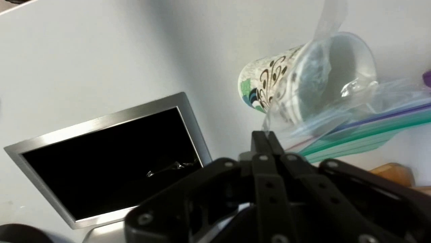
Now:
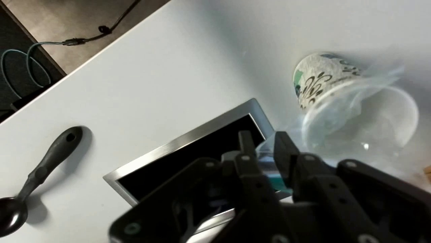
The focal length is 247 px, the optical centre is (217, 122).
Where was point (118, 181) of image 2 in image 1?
[22, 154]
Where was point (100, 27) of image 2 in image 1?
out of view
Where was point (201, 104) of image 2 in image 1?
[129, 87]
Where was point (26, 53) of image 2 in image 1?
out of view
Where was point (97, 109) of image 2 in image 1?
[9, 69]
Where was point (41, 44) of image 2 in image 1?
out of view
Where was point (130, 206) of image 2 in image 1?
[33, 185]
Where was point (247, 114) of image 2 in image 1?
[175, 107]
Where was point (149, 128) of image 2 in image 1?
[68, 102]
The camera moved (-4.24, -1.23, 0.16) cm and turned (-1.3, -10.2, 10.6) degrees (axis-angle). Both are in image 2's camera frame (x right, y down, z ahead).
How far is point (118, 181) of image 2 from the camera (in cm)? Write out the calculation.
Same point in image 1: (22, 154)
Lens distortion: small
Corrected for the turn = (22, 154) rotated by (1.3, 10.2, -10.6) degrees = (93, 173)
Shift in x = 93 - 118 = -25 px
Pixels from centre = 93 - 217 = -124 px
Depth = (focal length × move right - pixels from centre × move ahead) / shift = (247 × (-4.24) - (-124) × 0.16) / (-25) = (-1047.28 - (-19.84)) / (-25) = -1027.44 / (-25) = 41.1 cm
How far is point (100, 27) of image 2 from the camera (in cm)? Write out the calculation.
Same point in image 1: out of view, so can't triangulate
Estimated depth ≈ 103.6 cm
